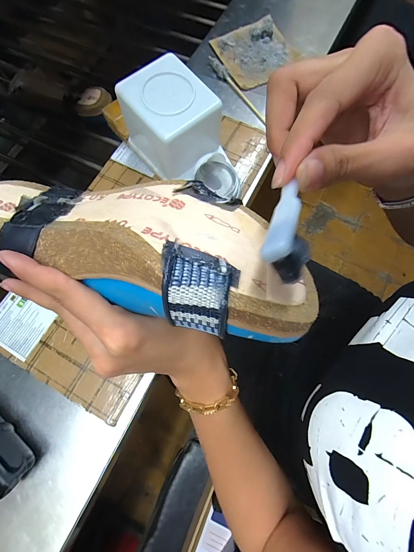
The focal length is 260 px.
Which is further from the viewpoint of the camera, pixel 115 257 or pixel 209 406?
pixel 209 406

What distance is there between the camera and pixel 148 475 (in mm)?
997

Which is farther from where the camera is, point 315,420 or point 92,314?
point 315,420

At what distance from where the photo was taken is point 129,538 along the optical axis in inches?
33.39

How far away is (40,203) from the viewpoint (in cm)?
17.3

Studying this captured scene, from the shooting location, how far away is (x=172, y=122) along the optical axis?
31.0 cm

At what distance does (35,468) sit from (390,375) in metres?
0.397

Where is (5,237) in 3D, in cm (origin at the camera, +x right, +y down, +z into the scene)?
(-12.7, -2.4, 16.1)

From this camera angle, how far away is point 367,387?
0.183 m

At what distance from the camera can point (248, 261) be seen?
0.133 metres

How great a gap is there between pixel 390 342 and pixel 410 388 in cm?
4.0

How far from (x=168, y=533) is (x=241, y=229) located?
59.6 cm

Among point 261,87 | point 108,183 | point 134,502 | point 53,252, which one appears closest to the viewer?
point 53,252

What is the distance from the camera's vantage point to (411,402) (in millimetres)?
159

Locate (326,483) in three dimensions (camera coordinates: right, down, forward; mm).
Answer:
(80, 138, 170)

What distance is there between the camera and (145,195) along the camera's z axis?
15.8cm

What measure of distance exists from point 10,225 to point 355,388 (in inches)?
10.21

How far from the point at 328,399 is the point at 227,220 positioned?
15.8cm

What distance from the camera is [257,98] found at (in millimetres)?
464

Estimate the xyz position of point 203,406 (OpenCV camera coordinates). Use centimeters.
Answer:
(-0.3, 10.6, 20.7)

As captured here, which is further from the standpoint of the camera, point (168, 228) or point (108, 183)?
point (108, 183)

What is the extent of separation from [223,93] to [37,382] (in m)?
0.562

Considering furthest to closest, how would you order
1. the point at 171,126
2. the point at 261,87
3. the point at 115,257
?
the point at 261,87, the point at 171,126, the point at 115,257
